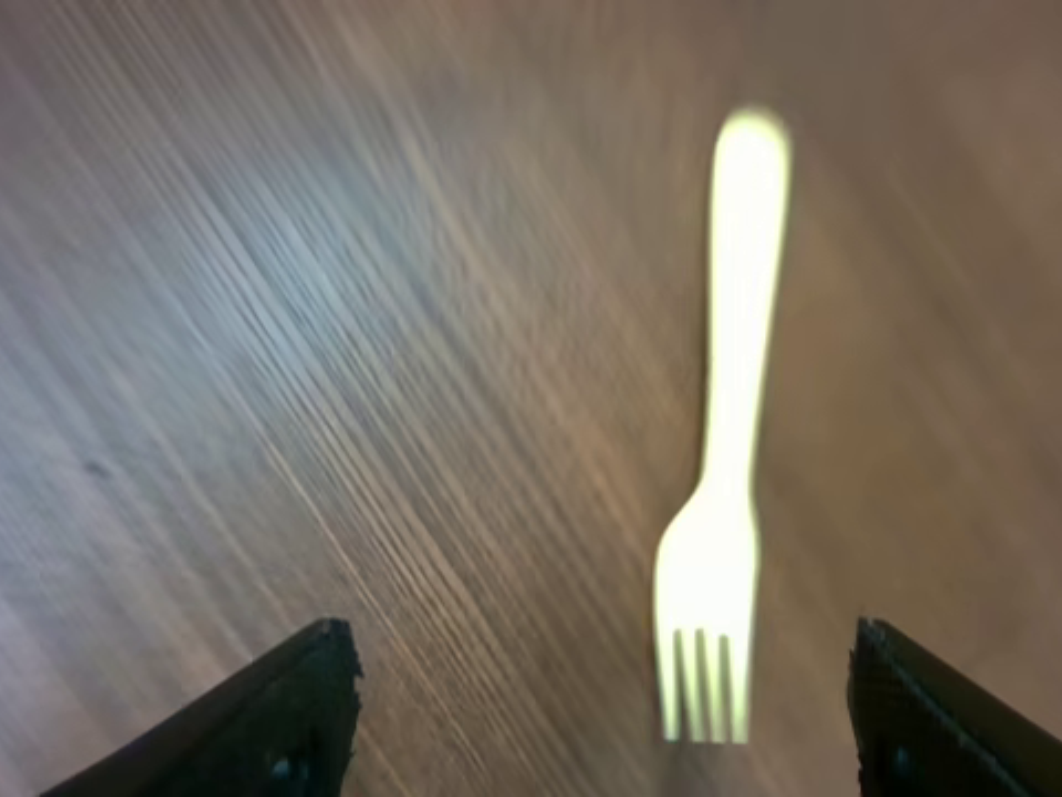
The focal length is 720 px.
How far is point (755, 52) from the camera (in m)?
0.213
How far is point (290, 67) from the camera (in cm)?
16.8
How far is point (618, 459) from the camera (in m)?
0.176
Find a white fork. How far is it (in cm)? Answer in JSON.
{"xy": [706, 556], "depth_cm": 17.3}
